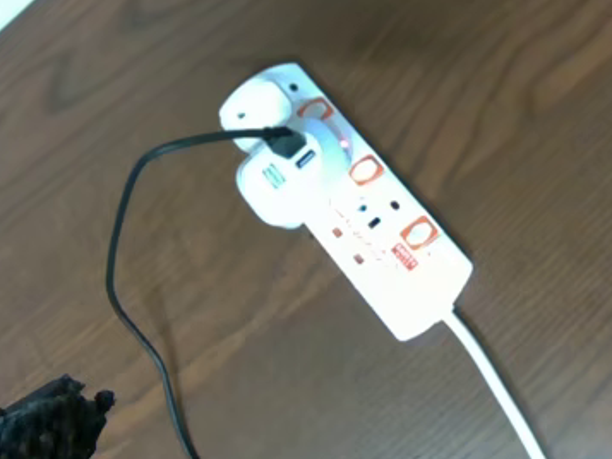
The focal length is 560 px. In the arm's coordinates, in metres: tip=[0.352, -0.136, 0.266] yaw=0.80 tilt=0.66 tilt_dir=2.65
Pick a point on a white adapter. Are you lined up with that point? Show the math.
White adapter: pixel (330, 189)
Going straight down, the gripper lands at: (441, 351)
Gap right in the image ≈ -0.065 m
Gap up in the image ≈ 0.101 m
Image right, in the arm's axes = (cos(yaw), sin(yaw)) = (cos(0.80), sin(0.80)) = (0.697, 0.717)
Image up, in the arm's axes = (-sin(yaw), cos(yaw)) = (-0.717, 0.697)
Move = gap right · image right + gap up · image up = -0.065 · (0.697, 0.717) + 0.101 · (-0.717, 0.697) = (-0.118, 0.024) m
New position = tip + move = (0.352, -0.136) + (-0.118, 0.024) = (0.234, -0.112) m
Length of the move = √((-0.118)² + 0.024²) = 0.120 m
Lined up (within 0.02 m)? 0.120 ≥ 0.02, so no
